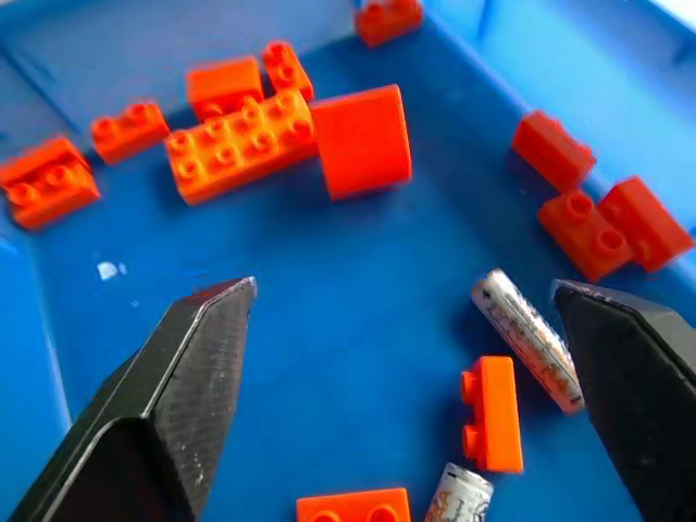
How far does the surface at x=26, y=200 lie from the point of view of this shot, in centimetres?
15.8 cm.
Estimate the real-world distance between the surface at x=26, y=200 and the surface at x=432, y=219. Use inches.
5.9 in.
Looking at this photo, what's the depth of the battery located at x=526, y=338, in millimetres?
126 mm.
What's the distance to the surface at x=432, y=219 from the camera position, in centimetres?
15.9 cm.
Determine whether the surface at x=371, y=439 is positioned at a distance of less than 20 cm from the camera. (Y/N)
Y.
